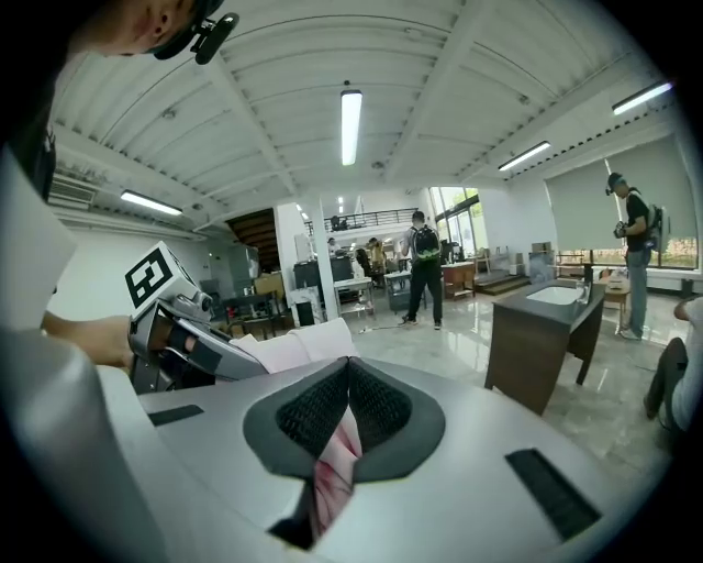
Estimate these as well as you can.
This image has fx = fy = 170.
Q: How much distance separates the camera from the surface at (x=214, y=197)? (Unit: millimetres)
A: 2628 mm.
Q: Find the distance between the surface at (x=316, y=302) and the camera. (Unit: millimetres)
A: 2906 mm.
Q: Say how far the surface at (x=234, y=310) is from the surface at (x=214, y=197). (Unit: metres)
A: 2.510 m.
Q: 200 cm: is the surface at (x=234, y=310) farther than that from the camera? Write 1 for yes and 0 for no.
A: 1
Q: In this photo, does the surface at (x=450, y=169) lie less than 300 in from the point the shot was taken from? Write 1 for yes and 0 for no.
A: 1
